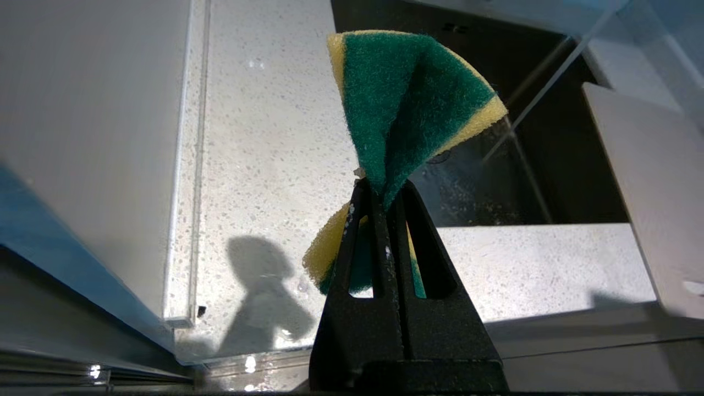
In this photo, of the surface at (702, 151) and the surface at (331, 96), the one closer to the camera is the surface at (331, 96).
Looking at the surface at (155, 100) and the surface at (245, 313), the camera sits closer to the surface at (155, 100).
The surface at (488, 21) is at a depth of sixty-four centimetres.
